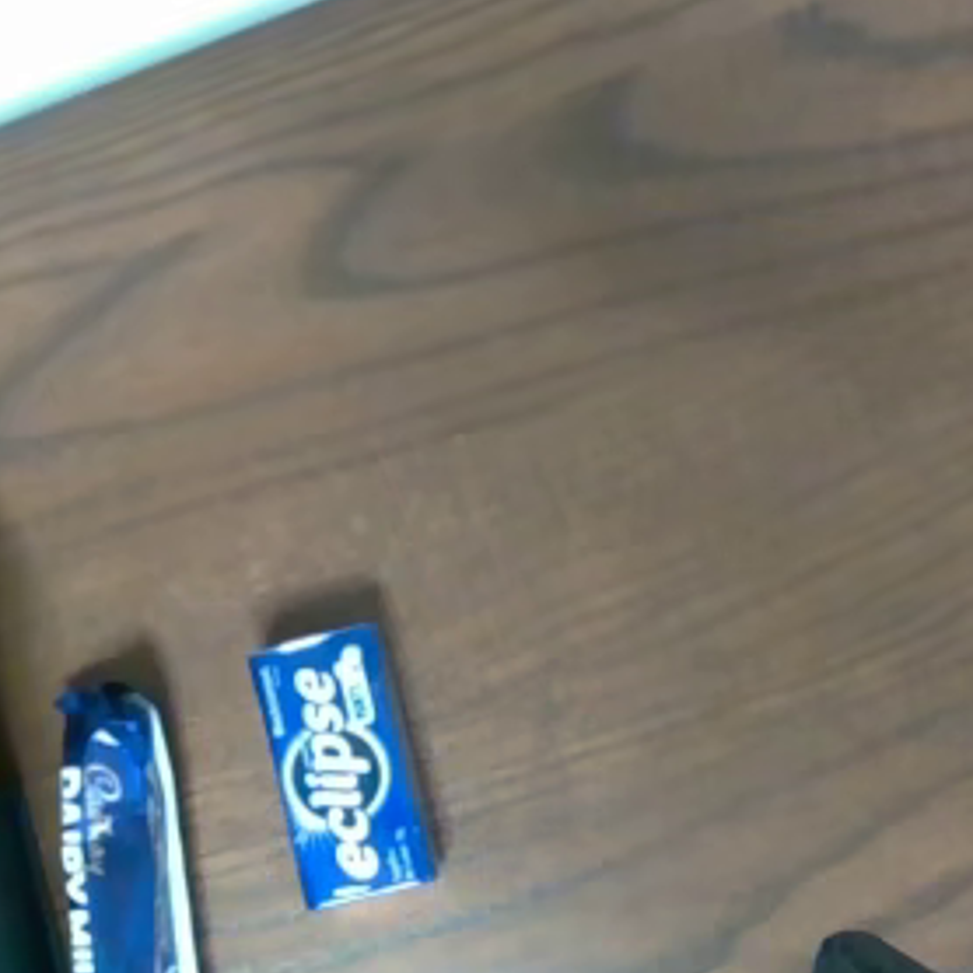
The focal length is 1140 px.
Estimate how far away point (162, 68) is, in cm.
39.2
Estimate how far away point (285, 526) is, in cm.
36.5
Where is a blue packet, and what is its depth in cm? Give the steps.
Position in the image: (134, 960)
Edges: (69, 945), (191, 934)
Size in the image = sqrt((191 - 69)^2 + (945 - 934)^2) = 122 px
Real size ≈ 3.6 cm
Depth = focal length * real size / size in the image = 1140 * 3.6 / 122 = 33.6 cm
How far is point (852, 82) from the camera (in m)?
0.351
